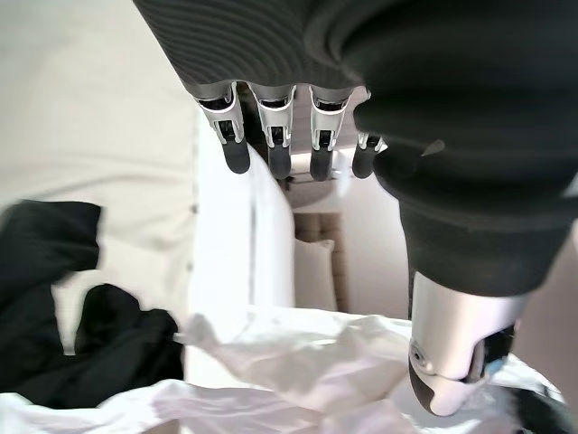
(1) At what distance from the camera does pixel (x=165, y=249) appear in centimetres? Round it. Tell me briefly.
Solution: Maybe 52 cm.
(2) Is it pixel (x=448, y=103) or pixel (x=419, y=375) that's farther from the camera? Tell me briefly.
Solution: pixel (x=419, y=375)
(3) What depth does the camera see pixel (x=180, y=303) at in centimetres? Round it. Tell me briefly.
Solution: About 54 cm.
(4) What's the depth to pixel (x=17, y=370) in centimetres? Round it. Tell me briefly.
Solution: Maybe 29 cm.
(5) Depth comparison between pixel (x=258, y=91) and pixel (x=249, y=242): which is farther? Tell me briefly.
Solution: Probably pixel (x=249, y=242).
